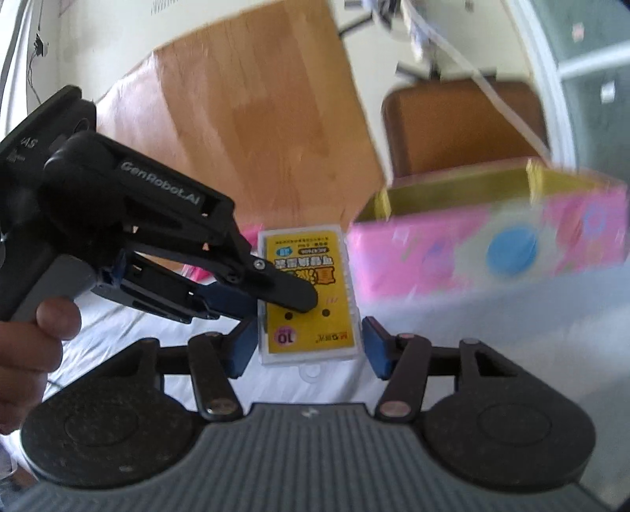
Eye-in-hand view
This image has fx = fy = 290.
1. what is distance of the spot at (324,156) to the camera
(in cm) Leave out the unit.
56.9
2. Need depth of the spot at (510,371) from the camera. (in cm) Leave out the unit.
6.4
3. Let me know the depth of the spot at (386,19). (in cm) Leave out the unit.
43.4
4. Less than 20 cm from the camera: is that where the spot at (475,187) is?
no
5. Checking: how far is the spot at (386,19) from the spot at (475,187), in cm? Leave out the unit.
38.5
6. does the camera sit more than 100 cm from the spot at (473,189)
no
